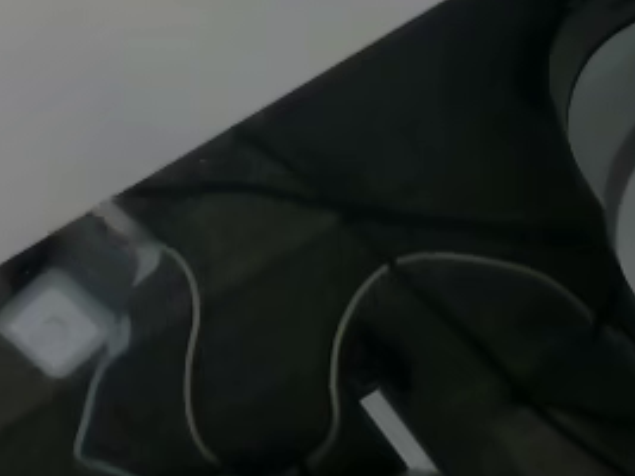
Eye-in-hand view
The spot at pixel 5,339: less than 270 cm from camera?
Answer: Yes
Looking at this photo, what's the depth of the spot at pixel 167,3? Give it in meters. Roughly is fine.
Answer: Depth: 0.42 m.
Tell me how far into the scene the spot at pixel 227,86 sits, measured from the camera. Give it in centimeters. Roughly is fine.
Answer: Roughly 43 cm from the viewpoint.
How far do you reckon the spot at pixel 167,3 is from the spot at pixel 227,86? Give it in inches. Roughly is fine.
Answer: Roughly 1 in in a straight line.
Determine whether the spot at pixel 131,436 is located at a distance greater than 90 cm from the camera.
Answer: Yes
